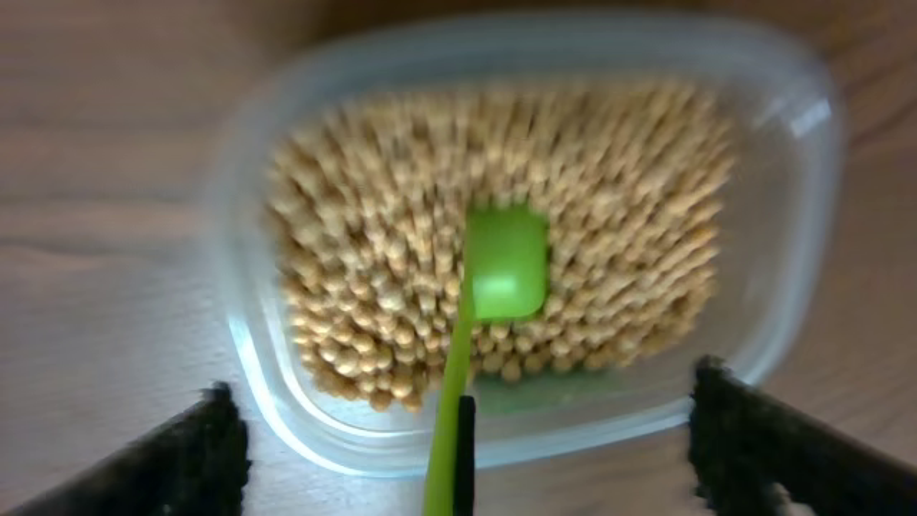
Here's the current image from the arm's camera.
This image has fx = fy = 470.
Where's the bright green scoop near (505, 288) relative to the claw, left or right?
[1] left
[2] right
[2]
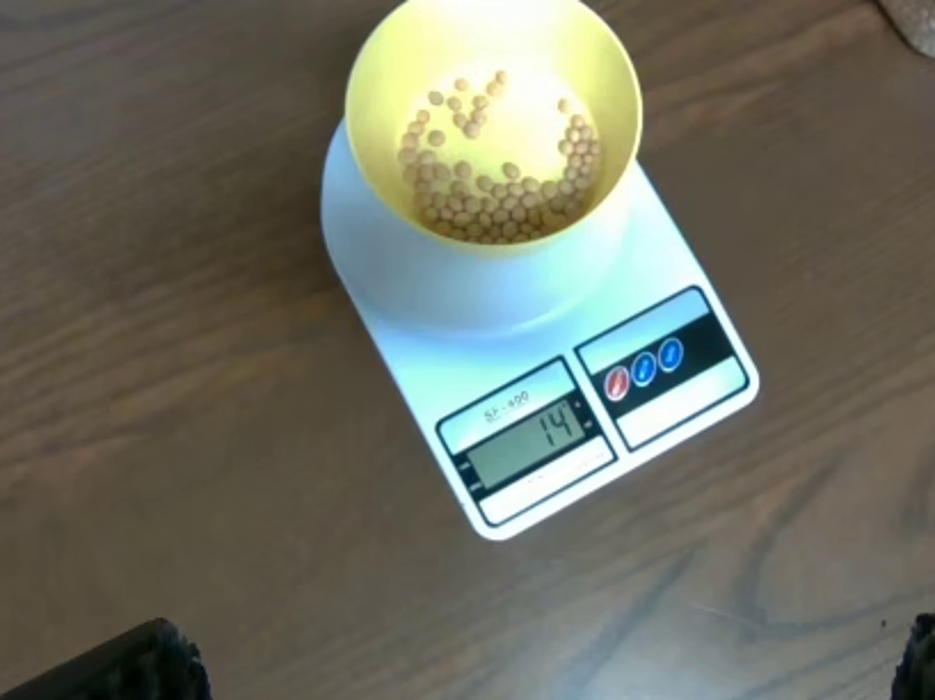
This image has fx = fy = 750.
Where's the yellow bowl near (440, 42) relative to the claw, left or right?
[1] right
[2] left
[2]
